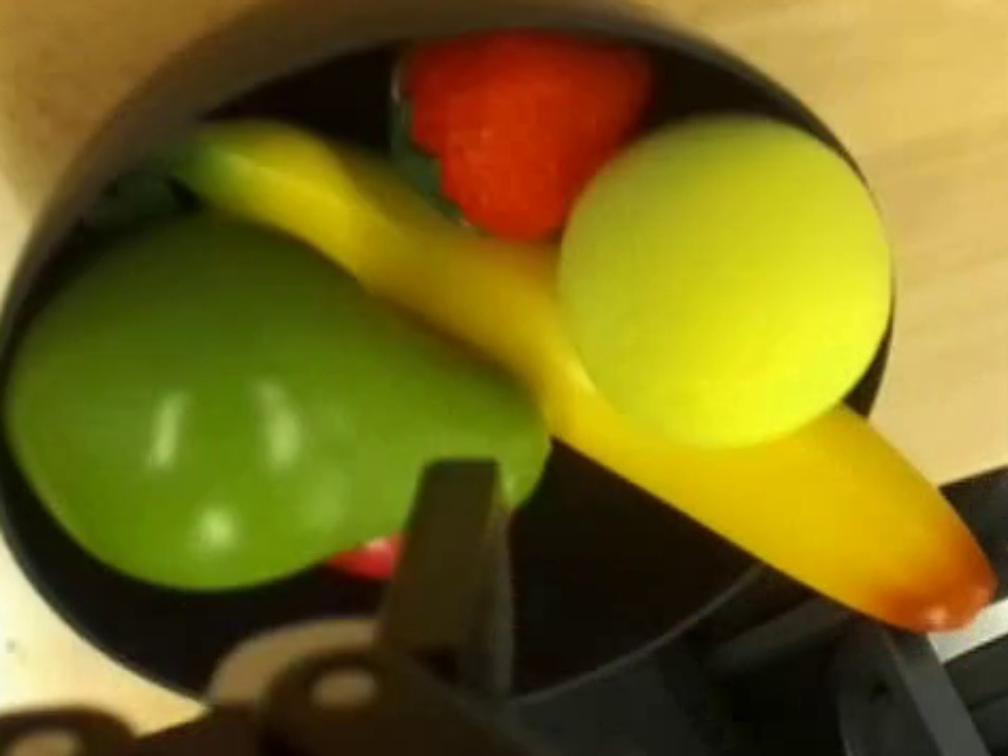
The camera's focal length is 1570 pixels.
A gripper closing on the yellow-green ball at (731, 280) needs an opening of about 6cm.
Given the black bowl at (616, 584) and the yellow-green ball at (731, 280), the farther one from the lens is the black bowl.
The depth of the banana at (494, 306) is 30cm.
